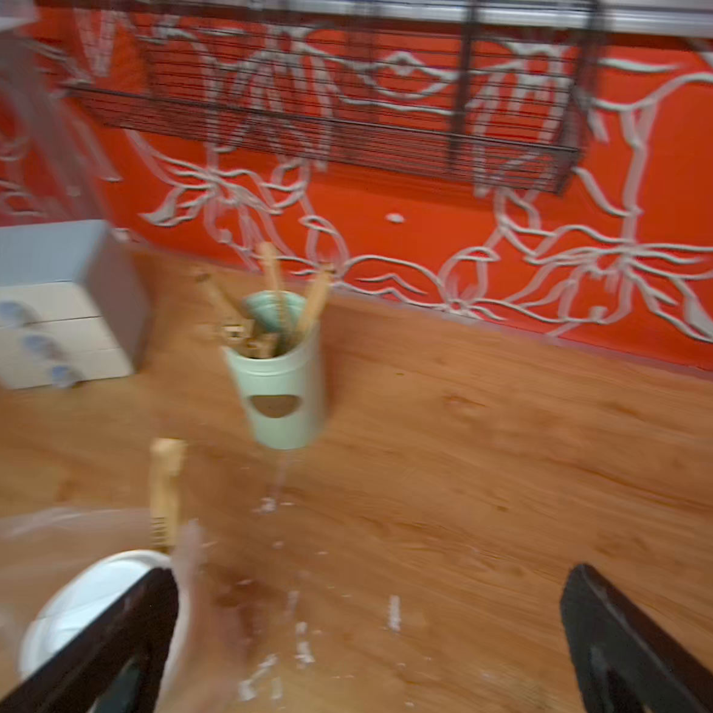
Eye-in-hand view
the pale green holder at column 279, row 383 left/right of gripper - left
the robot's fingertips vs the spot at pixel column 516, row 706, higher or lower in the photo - higher
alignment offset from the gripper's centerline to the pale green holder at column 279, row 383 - left by 3.9 in / down by 5.1 in
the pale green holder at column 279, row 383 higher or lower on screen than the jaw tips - higher
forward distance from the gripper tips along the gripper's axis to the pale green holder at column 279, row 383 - 12.2 in
